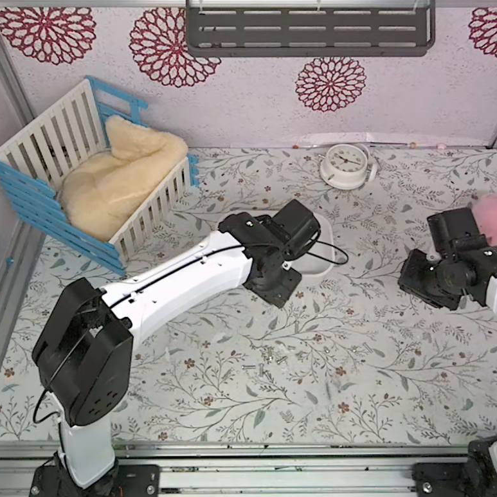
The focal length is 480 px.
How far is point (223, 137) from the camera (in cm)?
125.5
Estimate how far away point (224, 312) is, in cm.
95.7
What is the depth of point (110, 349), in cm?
44.4
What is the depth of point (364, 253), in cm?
104.1
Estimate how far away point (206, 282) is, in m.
0.541
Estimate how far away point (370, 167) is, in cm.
115.2
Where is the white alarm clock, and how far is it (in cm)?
(346, 166), 115.0 cm
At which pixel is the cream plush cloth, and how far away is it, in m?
(137, 155), 1.118 m
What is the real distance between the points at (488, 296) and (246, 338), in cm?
46.9
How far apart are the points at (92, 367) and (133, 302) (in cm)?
7.1
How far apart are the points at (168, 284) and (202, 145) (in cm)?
78.7
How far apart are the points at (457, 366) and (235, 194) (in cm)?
58.8
